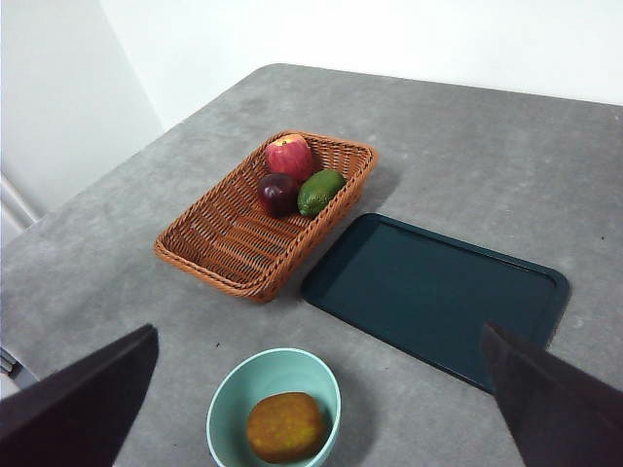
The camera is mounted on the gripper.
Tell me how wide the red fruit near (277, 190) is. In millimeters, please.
It's about 53 millimeters across.
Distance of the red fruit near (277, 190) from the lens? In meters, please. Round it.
Approximately 0.59 meters.
